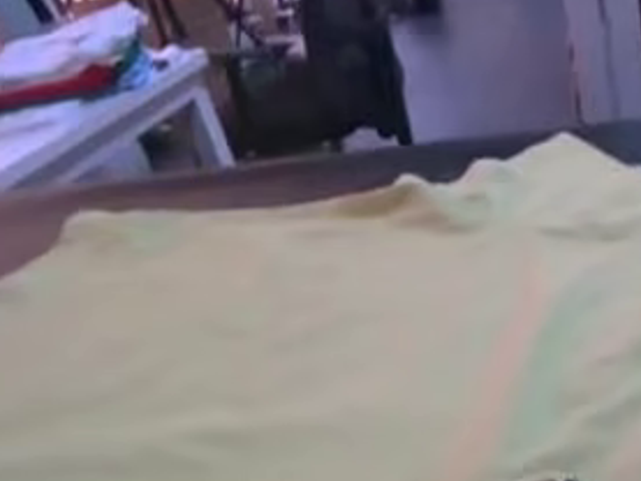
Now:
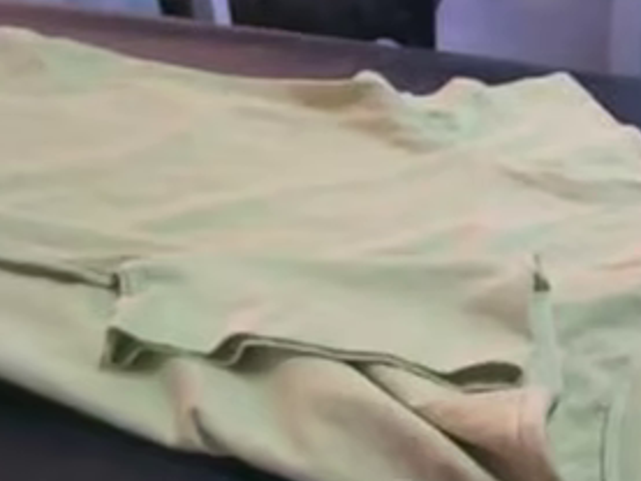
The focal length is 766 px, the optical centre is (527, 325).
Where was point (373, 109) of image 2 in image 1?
[418, 206]
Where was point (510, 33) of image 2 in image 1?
[470, 91]
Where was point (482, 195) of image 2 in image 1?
[534, 255]
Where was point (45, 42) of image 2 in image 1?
[119, 218]
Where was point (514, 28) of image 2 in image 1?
[474, 86]
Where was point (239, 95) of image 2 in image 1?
[298, 222]
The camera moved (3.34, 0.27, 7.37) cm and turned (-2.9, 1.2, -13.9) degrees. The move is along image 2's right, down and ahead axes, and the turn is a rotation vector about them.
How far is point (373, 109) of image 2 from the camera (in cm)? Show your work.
In image 1: (418, 206)
Lens distortion: small
With the camera's turn undone = (418, 206) rotated by (2.9, -1.2, 13.9) degrees = (438, 141)
Parallax in x = 438 - 373 = 65 px
Pixels from centre = 438 - 527 = -89 px
Depth = (focal length · move right - pixels from centre · move ahead) / parallax = (766 · 3.34 - (-89) · 7.37) / 65 = (2558.44 - (-655.93)) / 65 = 3214.37 / 65 = 49.5 cm
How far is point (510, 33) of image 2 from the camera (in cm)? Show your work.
In image 1: (470, 91)
Lens distortion: small
With the camera's turn undone = (470, 91) rotated by (2.9, -1.2, 13.9) degrees = (517, 39)
Parallax in x = 517 - 510 = 7 px, too small to triangulate
Depth ≈ 337.4 cm
